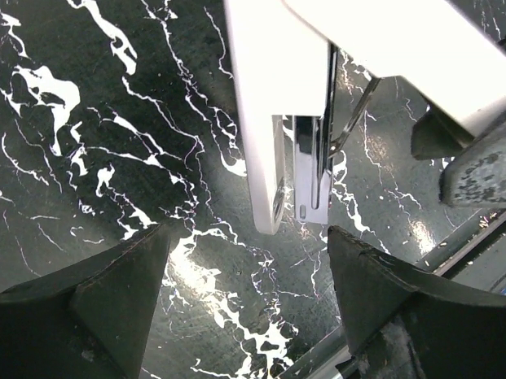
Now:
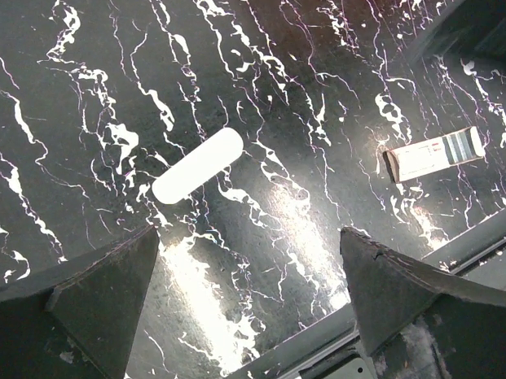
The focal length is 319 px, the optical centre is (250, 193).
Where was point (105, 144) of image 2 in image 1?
[19, 106]
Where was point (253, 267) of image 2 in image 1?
[279, 263]
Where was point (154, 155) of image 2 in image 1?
[112, 119]
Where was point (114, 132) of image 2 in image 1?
[32, 82]
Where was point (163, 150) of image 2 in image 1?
[126, 108]
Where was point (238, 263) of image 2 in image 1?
[259, 261]
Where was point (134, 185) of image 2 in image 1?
[88, 172]
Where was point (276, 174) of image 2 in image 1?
hidden
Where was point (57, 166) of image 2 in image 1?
out of view
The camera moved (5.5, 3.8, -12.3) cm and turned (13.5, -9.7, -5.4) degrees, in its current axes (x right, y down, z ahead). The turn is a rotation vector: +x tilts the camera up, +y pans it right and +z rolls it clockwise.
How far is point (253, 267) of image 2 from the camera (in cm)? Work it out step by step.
Match in image 1: (279, 263)
Lens distortion: small
With the camera's turn undone = (279, 263) rotated by (-13.5, 9.7, 5.4) degrees = (329, 357)
Parallax in y = 357 - 267 = 90 px
Pixels from centre = 357 - 193 = 164 px
Depth = (focal length * move down - pixels from centre * move ahead) / parallax = (319 * 3.8 - 164 * (-12.3)) / 90 = (1212.2 - (-2017.2)) / 90 = 3229.4 / 90 = 35.9 cm
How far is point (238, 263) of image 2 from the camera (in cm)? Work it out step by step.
Match in image 1: (259, 261)
Lens distortion: small
With the camera's turn undone = (259, 261) rotated by (-13.5, 9.7, 5.4) degrees = (306, 351)
Parallax in y = 351 - 263 = 88 px
Pixels from centre = 351 - 193 = 158 px
Depth = (focal length * move down - pixels from centre * move ahead) / parallax = (319 * 3.8 - 158 * (-12.3)) / 88 = (1212.2 - (-1943.4)) / 88 = 3155.6 / 88 = 35.9 cm
